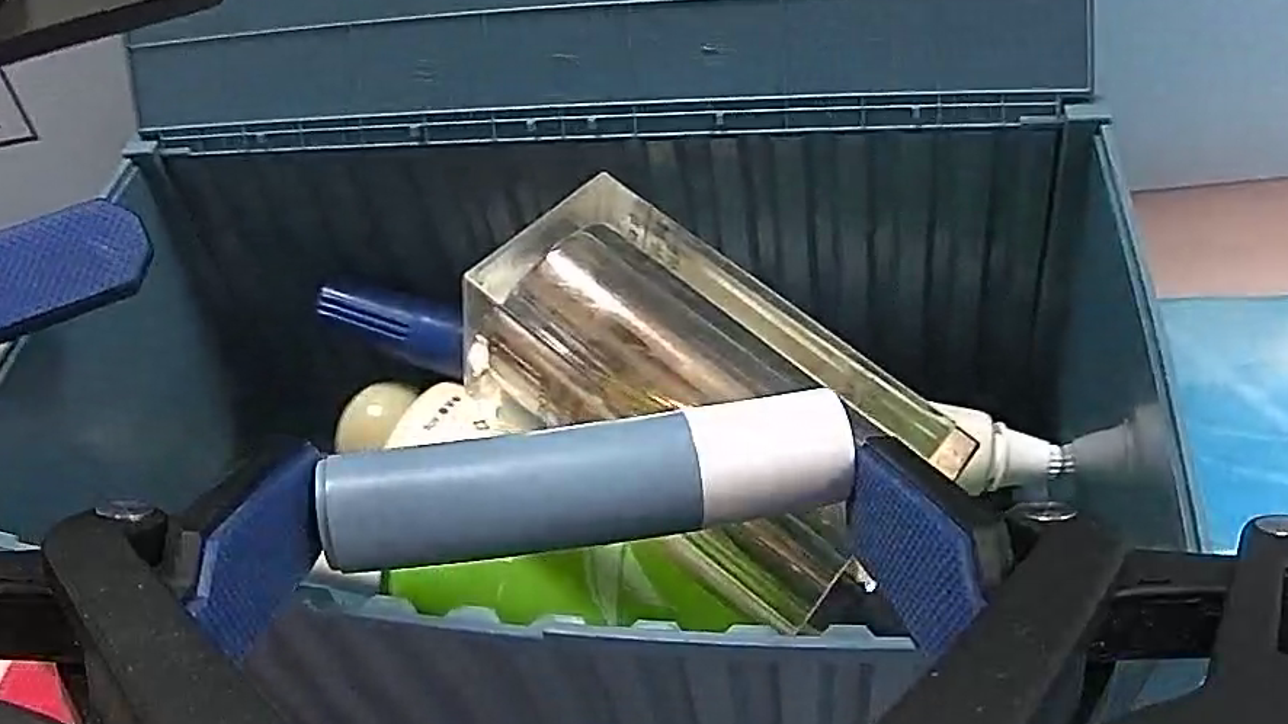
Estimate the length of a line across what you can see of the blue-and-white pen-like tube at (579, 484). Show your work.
Actual size ≈ 6.2 cm
Endpoints: (318, 521), (856, 446)
Size in pixels = sqrt((856 - 318)^2 + (521 - 446)^2) = 543 px
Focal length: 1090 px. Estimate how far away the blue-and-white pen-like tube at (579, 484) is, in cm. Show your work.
Distance = focal length * actual size / size in pixels = 1090 * 6.2 / 543 = 12.4 cm
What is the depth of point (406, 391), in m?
0.237
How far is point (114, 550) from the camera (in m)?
0.082
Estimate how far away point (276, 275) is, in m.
0.252
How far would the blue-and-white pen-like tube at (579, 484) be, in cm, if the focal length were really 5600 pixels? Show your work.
Distance = focal length * actual size / size in pixels = 5600 * 6.2 / 543 = 63.9 cm
